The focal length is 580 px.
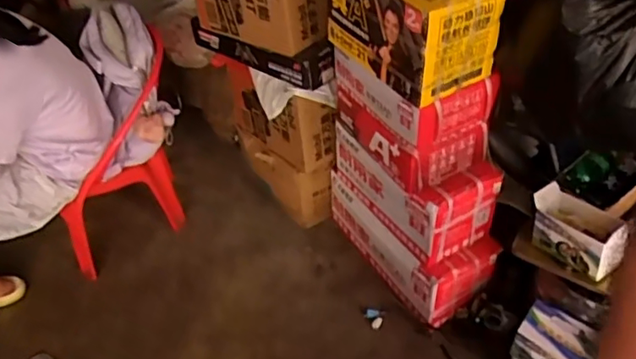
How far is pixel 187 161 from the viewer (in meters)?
2.25

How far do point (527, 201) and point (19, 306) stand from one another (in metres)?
1.47

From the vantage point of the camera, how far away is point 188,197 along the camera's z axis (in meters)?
1.94

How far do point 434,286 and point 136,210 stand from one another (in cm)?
111.5

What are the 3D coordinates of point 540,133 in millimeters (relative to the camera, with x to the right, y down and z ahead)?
(461, -95, 1192)

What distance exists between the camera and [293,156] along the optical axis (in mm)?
1707

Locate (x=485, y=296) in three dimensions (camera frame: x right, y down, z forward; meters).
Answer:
(0.435, 0.303, 1.493)

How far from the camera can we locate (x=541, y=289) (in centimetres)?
142.0

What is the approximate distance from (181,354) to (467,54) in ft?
3.29

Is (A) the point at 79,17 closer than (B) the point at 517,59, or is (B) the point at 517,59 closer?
(B) the point at 517,59

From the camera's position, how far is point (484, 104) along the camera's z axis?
1.27m

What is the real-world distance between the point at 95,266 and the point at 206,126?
2.451 ft

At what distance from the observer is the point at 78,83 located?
1462 millimetres

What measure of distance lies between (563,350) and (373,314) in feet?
1.64

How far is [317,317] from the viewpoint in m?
1.59

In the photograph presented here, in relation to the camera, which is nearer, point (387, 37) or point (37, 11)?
point (387, 37)

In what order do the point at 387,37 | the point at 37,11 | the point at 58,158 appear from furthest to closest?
the point at 37,11 > the point at 58,158 > the point at 387,37

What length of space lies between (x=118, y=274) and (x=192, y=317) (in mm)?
343

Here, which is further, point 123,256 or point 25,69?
point 123,256

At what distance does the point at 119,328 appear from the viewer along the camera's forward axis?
63.44 inches

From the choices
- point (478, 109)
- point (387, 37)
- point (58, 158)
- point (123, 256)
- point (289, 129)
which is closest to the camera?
point (387, 37)

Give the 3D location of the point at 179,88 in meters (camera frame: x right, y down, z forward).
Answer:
(-0.544, -0.358, 2.270)

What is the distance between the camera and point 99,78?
61.68 inches
